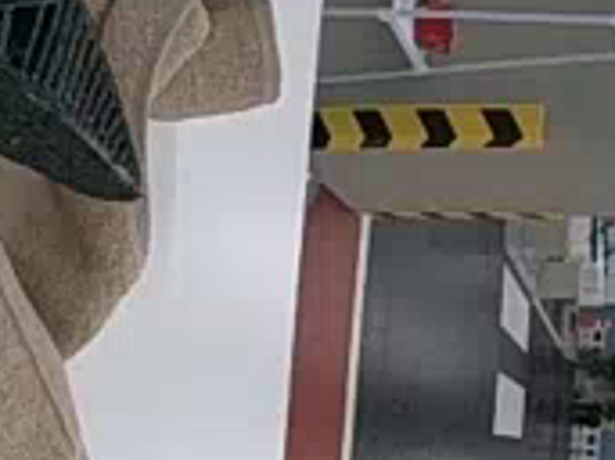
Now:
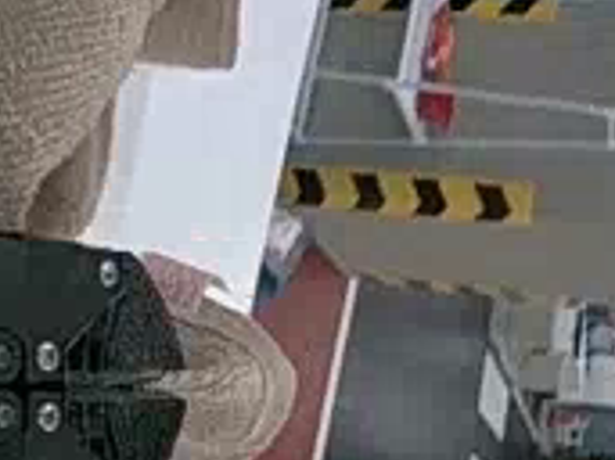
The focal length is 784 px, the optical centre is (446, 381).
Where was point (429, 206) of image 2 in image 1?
[437, 137]
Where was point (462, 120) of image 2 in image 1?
[463, 45]
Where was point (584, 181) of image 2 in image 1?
[596, 96]
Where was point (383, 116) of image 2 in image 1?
[382, 49]
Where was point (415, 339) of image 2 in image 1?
[433, 265]
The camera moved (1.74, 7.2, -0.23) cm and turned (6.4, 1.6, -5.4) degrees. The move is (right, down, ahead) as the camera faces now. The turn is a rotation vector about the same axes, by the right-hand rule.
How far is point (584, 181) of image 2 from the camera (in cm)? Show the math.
Match in image 1: (596, 96)
Lens distortion: small
Without the rotation = (596, 96) rotated by (-6.4, -1.6, 5.4) degrees = (590, 206)
Disparity in y = 206 - 181 = 25 px
Pixels from centre = 206 - 381 = -175 px
Depth = (focal length * move down - pixels from centre * move ahead) / disparity = (784 * 7.2 - (-175) * (-0.23)) / 25 = (5644.8 - 40.25) / 25 = 5604.55 / 25 = 224.2 cm
